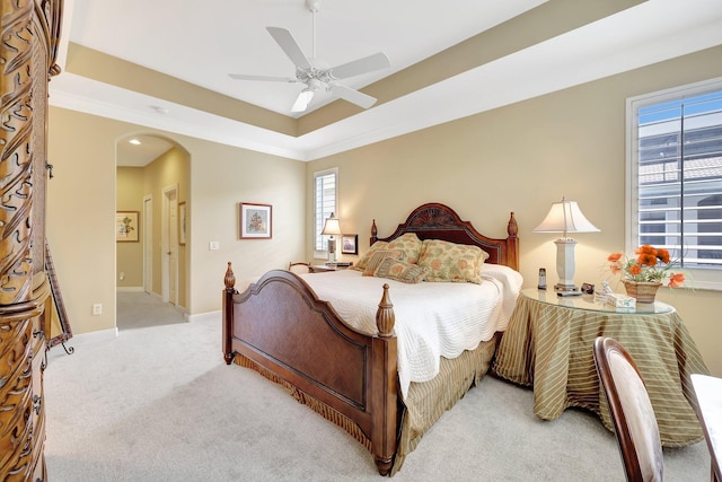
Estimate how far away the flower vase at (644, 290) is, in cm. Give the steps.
Opposite edges: (622, 281), (661, 284)
Physical size ≈ 26.3 cm
Size in pixels = √((661 - 622)² + (284 - 281)²) = 39 px
Focal length ≈ 320 px
Depth = focal length · physical size / size in pixels = 320 · 26.3 / 39 = 215.8 cm
